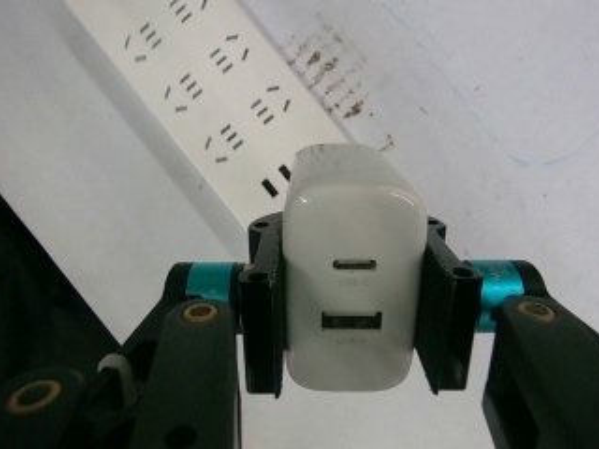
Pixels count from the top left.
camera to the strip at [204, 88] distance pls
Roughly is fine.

Maybe 26 cm.

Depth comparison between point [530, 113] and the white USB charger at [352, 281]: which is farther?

Farther: point [530, 113]

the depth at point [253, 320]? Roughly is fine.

That's 8 cm.

